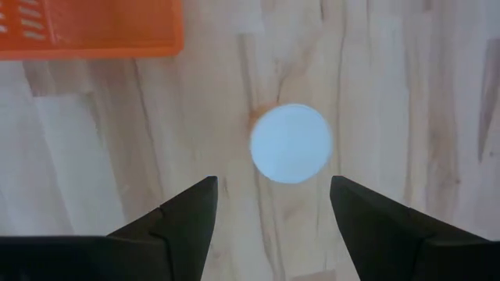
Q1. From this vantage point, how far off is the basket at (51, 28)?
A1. ~6.9 inches.

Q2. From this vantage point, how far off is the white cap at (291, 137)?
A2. ~5.4 inches.

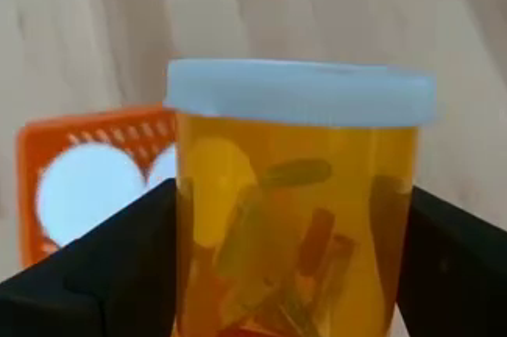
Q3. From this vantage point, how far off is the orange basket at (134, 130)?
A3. ~9.0 inches.

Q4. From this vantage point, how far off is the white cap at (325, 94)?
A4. ~2.8 inches.

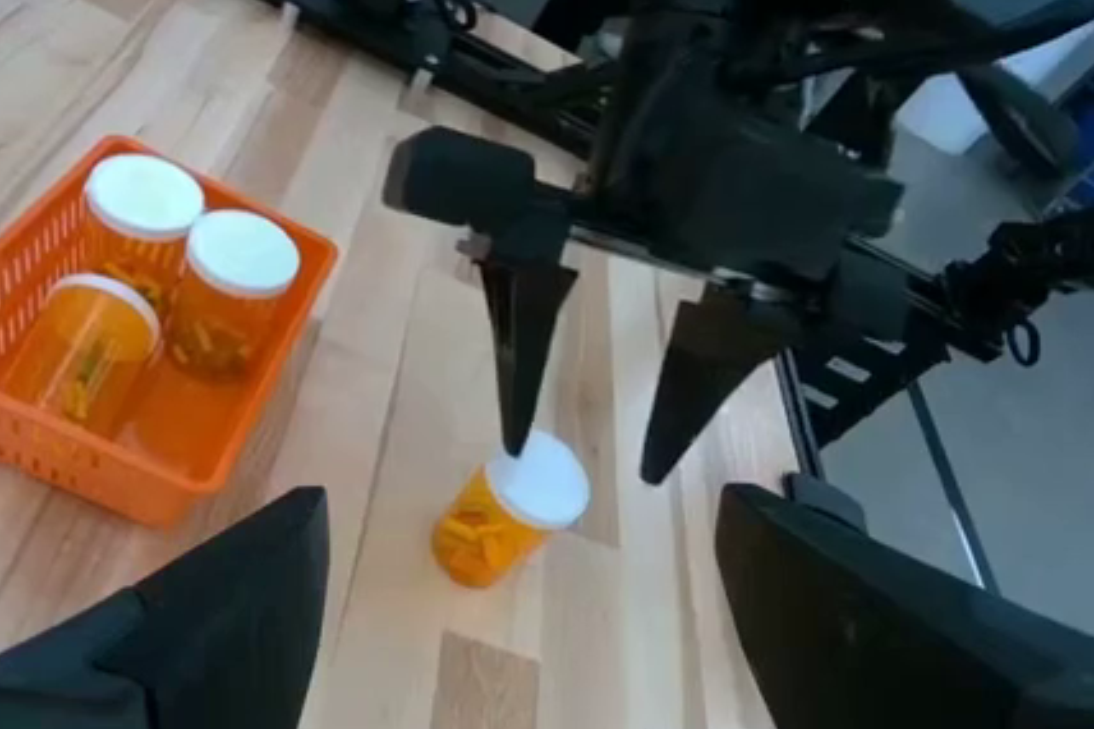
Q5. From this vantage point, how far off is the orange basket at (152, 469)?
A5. ~10.7 inches.

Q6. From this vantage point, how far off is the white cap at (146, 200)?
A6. ~13.0 inches.

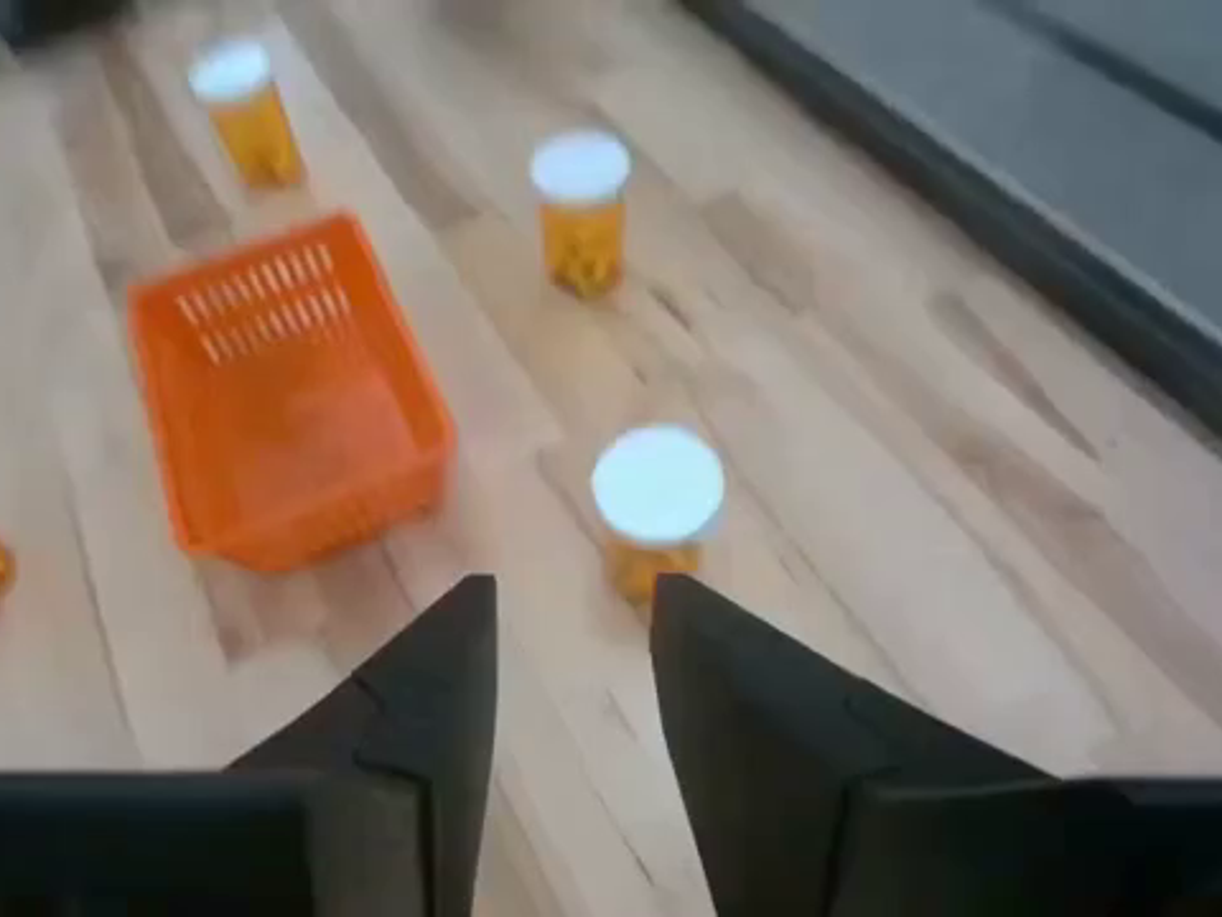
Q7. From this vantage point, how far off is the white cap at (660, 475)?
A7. ~11.2 inches.

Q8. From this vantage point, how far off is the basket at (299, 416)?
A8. ~15.8 inches.

